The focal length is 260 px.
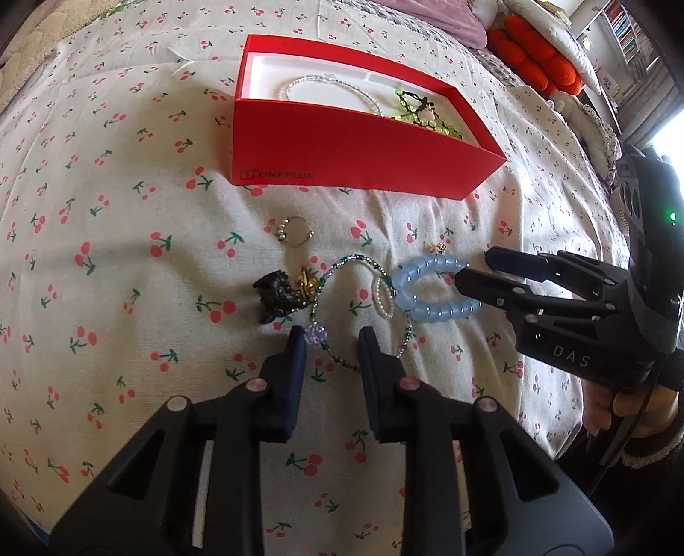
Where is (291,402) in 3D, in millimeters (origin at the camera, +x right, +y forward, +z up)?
(-12, 73, -41)

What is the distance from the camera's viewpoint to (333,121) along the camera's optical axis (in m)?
0.11

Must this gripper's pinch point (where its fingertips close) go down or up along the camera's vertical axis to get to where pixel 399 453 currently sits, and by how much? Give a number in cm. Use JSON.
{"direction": "down", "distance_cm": 6.1}

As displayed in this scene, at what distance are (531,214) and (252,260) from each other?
11.54 inches

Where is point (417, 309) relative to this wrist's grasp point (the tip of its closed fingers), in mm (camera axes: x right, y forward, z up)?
(49, 11, 12)

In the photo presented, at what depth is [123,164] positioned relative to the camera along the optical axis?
0.11 meters

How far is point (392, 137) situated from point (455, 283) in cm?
10.1

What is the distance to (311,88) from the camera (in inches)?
5.33

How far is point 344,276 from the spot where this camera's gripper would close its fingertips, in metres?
0.03

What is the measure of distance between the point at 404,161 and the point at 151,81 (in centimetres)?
20.9

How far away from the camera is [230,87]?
0.16m

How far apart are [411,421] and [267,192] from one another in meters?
0.13

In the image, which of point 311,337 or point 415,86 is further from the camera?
point 415,86

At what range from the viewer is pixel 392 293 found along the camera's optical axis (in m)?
0.14

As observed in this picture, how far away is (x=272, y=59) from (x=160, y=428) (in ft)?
0.66

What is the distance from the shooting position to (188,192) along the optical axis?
0.12 m

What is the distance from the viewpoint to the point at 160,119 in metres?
0.13

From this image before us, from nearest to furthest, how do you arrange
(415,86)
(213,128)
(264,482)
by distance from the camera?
1. (264,482)
2. (213,128)
3. (415,86)

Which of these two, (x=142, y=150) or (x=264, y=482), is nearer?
(x=264, y=482)

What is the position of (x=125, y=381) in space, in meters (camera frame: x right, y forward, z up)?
(-0.091, 0.082, -0.049)

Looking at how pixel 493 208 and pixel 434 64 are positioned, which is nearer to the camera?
pixel 493 208

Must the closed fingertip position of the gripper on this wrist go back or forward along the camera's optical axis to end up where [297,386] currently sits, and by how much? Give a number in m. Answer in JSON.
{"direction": "back", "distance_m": 0.045}

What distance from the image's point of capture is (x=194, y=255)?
0.366ft

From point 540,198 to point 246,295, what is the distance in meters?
0.37

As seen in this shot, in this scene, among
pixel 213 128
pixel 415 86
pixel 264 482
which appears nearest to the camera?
pixel 264 482

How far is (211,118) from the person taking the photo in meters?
0.14

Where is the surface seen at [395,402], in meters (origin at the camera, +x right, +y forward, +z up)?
(0.020, 0.073, -0.042)
